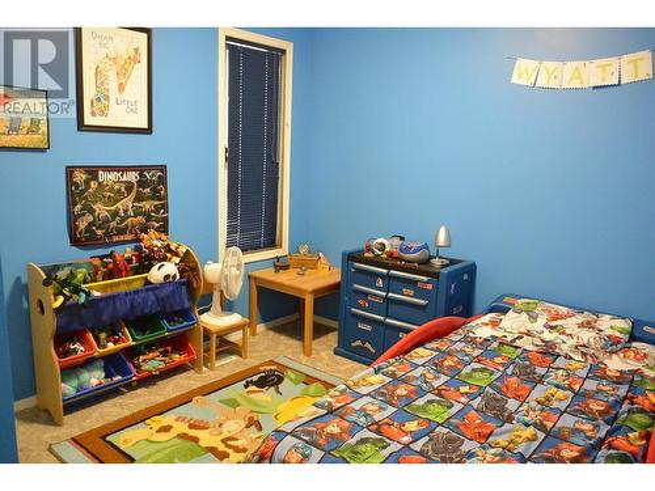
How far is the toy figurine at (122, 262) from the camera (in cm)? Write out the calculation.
Edges: (116, 251), (121, 277)
Real span ≈ 16.2 cm
Span in the image = sqrt((121 - 116)^2 + (277 - 251)^2) = 26 px
Focal length ≈ 520 px
Depth = focal length * real span / span in the image = 520 * 16.2 / 26 = 324.0 cm
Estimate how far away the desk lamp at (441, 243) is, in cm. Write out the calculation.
Edges: (446, 225), (438, 267)
Real span ≈ 29.6 cm
Span in the image = sqrt((446 - 438)^2 + (267 - 225)^2) = 43 px
Depth = focal length * real span / span in the image = 520 * 29.6 / 43 = 358.0 cm
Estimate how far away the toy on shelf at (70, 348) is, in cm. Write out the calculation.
Edges: (56, 351), (84, 345)
Real span ≈ 15.9 cm
Span in the image = sqrt((84 - 56)^2 + (351 - 345)^2) = 29 px
Depth = focal length * real span / span in the image = 520 * 15.9 / 29 = 285.1 cm
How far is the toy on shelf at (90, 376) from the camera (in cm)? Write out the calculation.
Edges: (63, 396), (119, 376)
Real span ≈ 33.9 cm
Span in the image = sqrt((119 - 63)^2 + (396 - 376)^2) = 59 px
Depth = focal length * real span / span in the image = 520 * 33.9 / 59 = 298.8 cm
